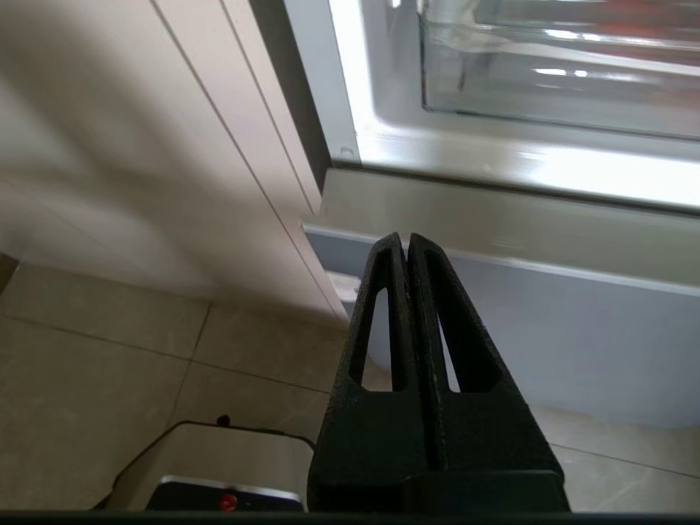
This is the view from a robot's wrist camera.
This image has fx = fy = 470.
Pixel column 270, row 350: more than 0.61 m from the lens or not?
Yes.
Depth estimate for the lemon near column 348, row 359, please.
Not found.
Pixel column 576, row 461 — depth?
0.979 m.
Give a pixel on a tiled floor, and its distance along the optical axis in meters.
column 79, row 378, 1.223 m
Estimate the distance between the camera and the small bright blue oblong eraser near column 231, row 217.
Not in this picture.
